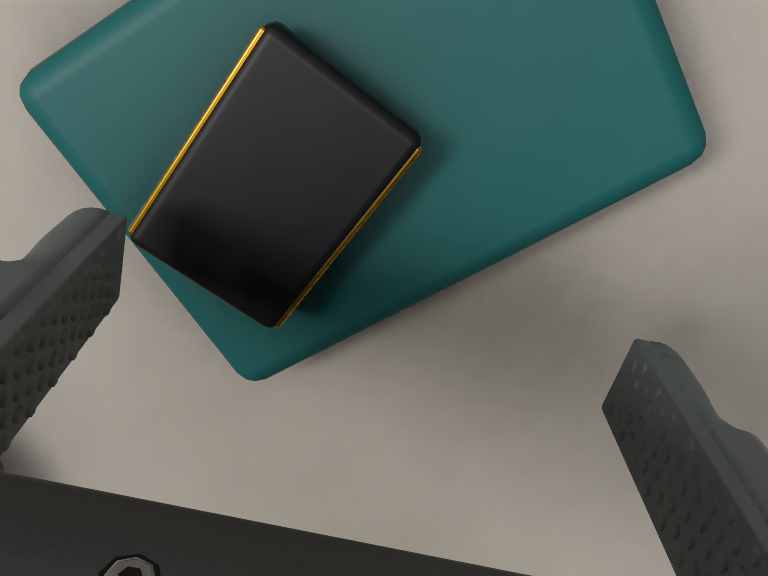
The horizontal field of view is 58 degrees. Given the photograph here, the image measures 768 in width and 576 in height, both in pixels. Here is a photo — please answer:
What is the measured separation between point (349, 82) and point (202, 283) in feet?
0.196

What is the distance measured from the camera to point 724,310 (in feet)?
0.685

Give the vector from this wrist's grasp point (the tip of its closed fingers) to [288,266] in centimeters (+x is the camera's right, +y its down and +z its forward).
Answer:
(-2.2, -1.2, 1.3)

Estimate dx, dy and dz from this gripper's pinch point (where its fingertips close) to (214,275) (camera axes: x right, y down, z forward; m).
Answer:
(-0.040, -0.009, 0.014)

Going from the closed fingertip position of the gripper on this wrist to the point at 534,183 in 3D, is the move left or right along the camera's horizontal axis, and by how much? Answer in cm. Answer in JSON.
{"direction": "right", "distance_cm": 3.8}

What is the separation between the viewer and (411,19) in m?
0.153

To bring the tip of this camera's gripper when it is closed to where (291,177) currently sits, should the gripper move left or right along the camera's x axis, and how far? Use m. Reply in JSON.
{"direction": "left", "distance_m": 0.020}

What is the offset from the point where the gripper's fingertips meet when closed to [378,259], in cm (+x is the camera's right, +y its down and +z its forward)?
(-0.1, -1.4, 2.7)

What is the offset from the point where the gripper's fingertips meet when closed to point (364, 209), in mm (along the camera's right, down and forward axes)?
(-4, -24, 7)

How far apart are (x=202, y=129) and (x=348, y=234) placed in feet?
0.131

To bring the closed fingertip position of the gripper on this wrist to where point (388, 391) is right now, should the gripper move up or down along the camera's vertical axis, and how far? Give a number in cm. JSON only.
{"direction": "down", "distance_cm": 2.7}

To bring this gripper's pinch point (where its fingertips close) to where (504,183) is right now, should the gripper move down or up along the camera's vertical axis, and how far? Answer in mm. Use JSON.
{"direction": "up", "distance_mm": 32}

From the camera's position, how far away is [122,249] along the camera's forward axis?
0.144 m

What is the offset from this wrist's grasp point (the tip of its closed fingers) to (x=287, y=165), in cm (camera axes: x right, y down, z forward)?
(-2.1, -3.4, 0.2)

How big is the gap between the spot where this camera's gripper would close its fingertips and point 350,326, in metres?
0.038

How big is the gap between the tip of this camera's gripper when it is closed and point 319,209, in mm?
29

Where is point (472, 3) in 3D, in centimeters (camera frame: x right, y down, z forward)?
(1.9, -6.2, 15.2)

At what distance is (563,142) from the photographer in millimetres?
165

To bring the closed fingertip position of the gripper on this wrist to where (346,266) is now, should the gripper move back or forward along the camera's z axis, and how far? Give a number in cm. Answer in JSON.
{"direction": "forward", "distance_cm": 2.8}
